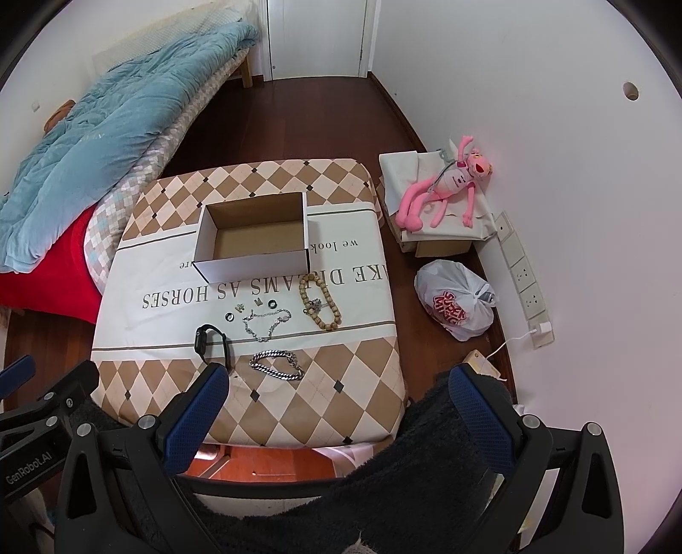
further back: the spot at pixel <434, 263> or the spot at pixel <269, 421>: The spot at pixel <434, 263>.
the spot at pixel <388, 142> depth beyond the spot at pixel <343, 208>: 84.0 cm.
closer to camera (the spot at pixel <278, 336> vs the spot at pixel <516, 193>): The spot at pixel <278, 336>.
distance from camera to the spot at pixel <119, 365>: 33.0 cm.
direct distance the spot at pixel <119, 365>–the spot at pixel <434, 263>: 93.3 cm.
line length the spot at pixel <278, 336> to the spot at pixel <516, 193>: 77.2 cm.
